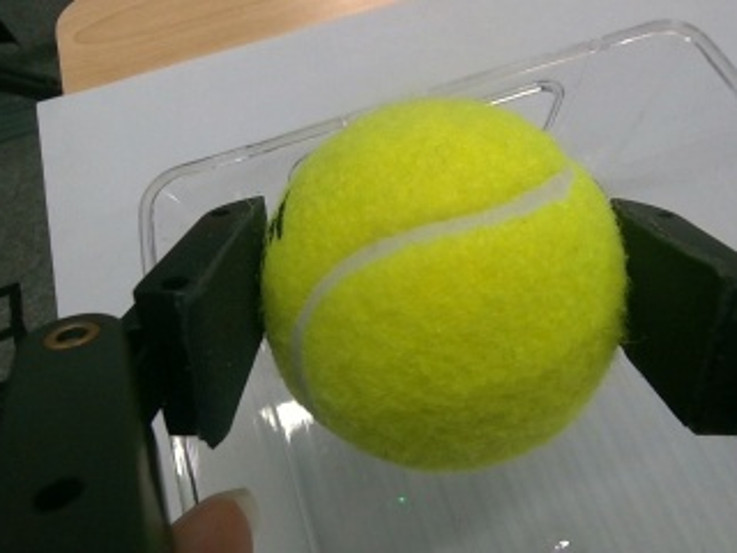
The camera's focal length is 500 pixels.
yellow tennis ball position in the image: column 445, row 275
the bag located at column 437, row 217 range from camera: not found
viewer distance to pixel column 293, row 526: 0.158 m
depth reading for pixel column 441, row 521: 0.151 m
